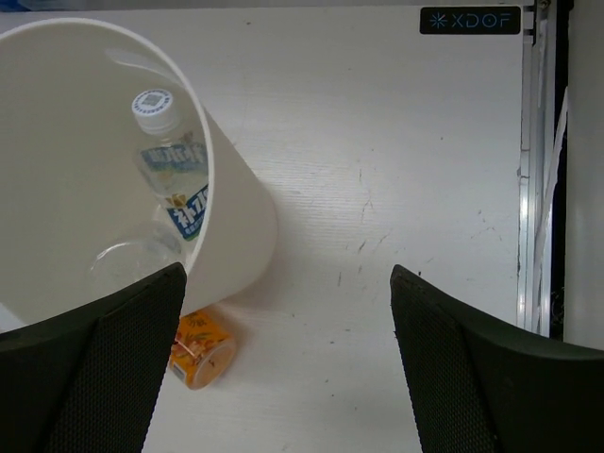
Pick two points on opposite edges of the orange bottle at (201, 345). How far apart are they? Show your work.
Physical span ≈ 6.3 cm
Endpoints: (175, 372), (222, 325)
Span in the image = sqrt((222 - 175)^2 + (372 - 325)^2) = 66 px
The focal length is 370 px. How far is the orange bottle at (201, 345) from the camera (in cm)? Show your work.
Distance = focal length * physical span / span in the image = 370 * 6.3 / 66 = 35.3 cm
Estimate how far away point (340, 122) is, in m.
0.433
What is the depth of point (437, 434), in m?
0.096
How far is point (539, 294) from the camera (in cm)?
40.7
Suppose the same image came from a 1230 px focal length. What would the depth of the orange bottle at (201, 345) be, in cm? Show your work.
Distance = focal length * physical span / span in the image = 1230 * 6.3 / 66 = 117.4 cm
